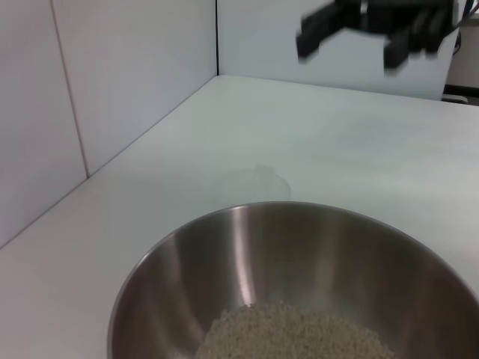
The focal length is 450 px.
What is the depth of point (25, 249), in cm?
45.3
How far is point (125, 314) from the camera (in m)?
0.276
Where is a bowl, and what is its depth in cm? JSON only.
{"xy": [308, 256], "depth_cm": 37.8}
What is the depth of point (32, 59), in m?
0.444
